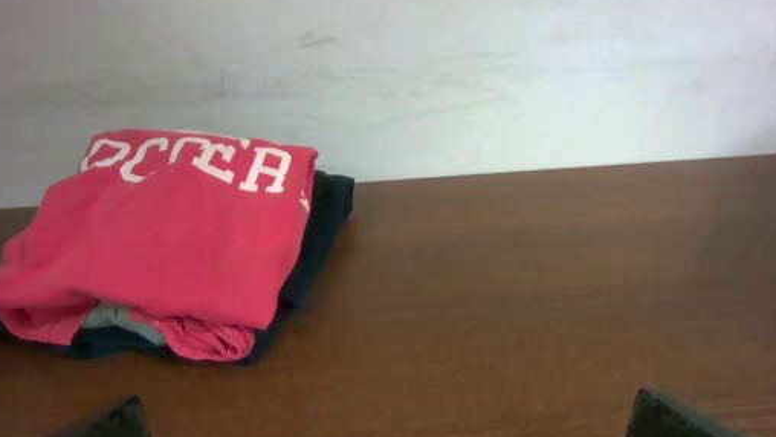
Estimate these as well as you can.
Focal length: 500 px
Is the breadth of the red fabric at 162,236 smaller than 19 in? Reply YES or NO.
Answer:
YES.
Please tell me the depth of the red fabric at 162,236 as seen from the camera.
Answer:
343 mm.
